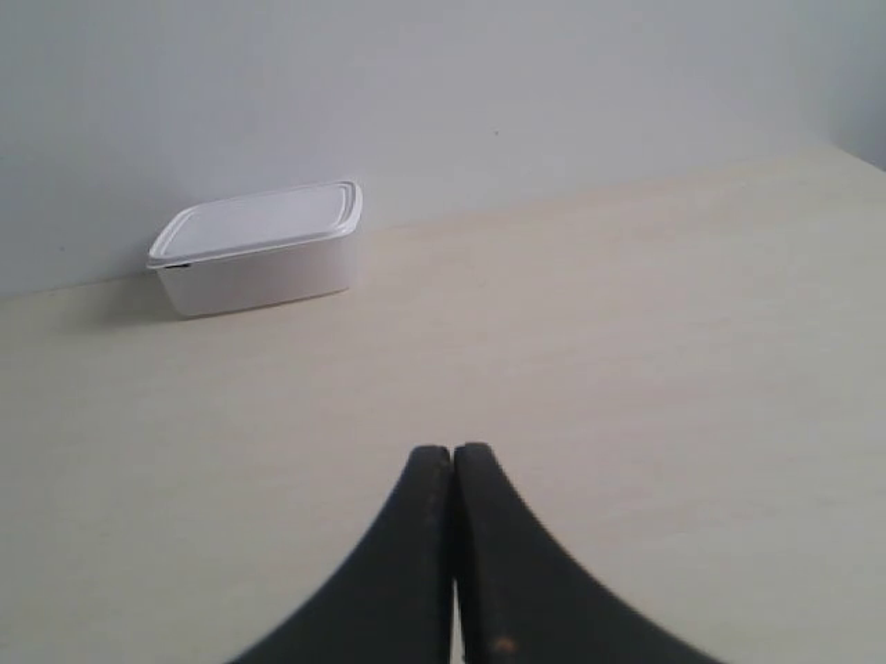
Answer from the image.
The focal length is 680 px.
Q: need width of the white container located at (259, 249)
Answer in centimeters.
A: 17.6 cm
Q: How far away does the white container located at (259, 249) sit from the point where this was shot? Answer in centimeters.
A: 57.8 cm
